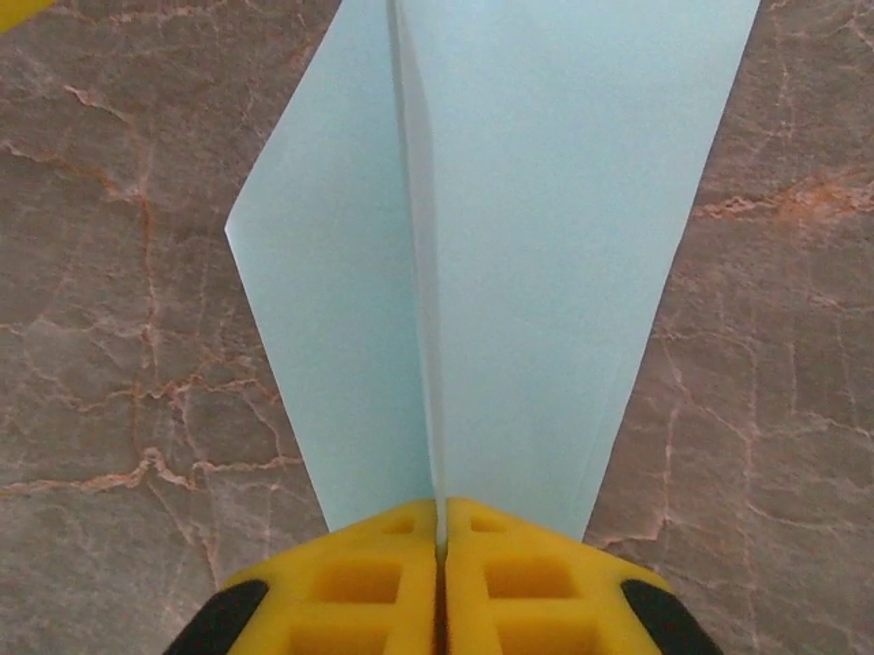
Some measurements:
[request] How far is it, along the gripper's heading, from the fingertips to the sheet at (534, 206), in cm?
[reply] 4.6
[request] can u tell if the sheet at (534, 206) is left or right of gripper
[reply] right
